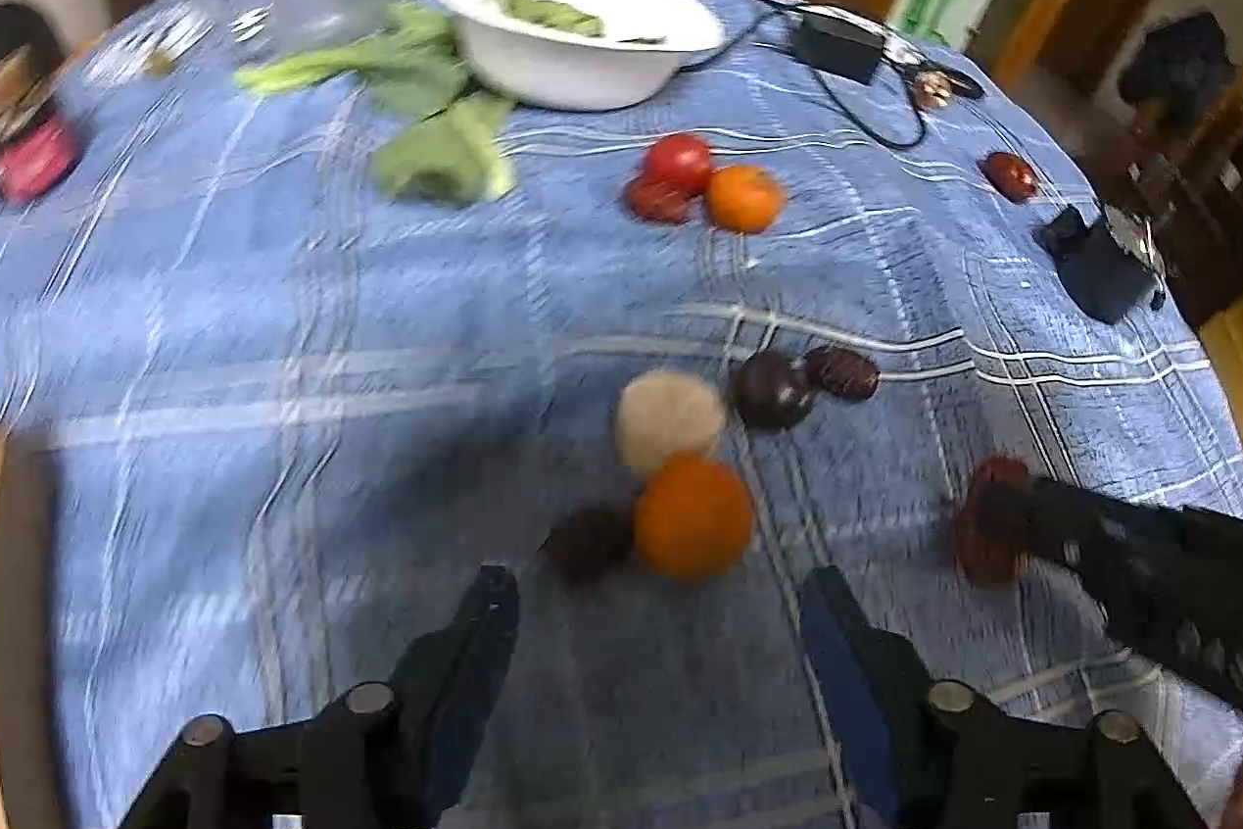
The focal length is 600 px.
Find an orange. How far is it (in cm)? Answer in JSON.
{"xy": [692, 513], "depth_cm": 15.5}
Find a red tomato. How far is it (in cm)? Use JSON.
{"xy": [681, 160], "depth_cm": 24.2}
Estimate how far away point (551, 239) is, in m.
0.22
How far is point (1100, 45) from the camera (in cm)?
283.3
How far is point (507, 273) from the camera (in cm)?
21.1
